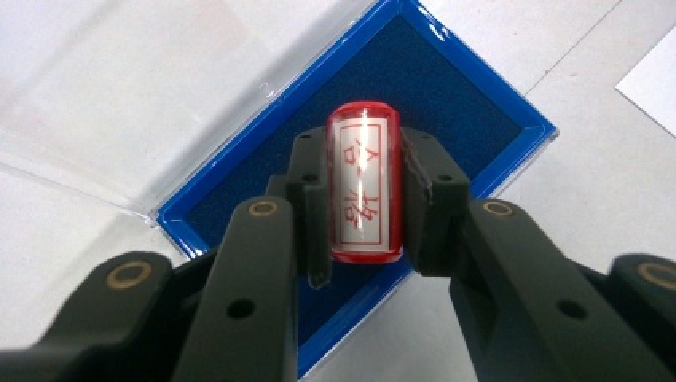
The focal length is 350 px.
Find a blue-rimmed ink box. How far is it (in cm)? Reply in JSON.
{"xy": [480, 104], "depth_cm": 13.0}
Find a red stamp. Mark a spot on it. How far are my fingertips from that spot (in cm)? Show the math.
Where the fingertips would meet: at (353, 176), depth ≈ 10.8 cm
Red stamp: at (362, 182), depth ≈ 10.1 cm
Ahead = object depth - fingertip depth = 10.1 - 10.8 = -0.7 cm
Right of the fingertips ≈ 0.2 cm
Down from the fingertips ≈ 0.2 cm
Straight-line distance = √(ahead² + right² + down²) = √((-0.7)² + 0.2² + 0.2²) = 0.8 cm
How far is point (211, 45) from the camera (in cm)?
15.3
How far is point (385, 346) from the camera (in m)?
0.14
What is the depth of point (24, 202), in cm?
15.1
